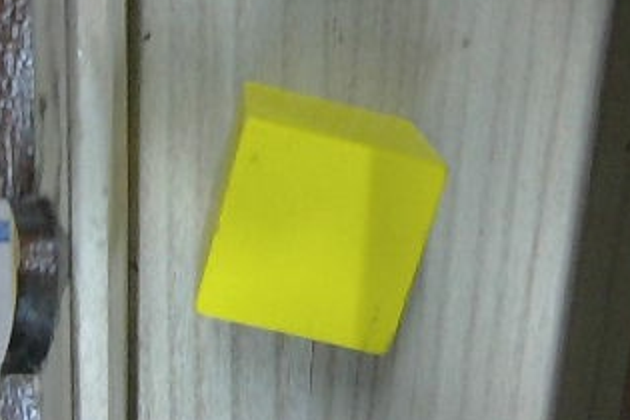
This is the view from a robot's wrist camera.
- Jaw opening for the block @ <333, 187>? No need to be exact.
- 5 cm
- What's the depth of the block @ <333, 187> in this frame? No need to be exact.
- 22 cm
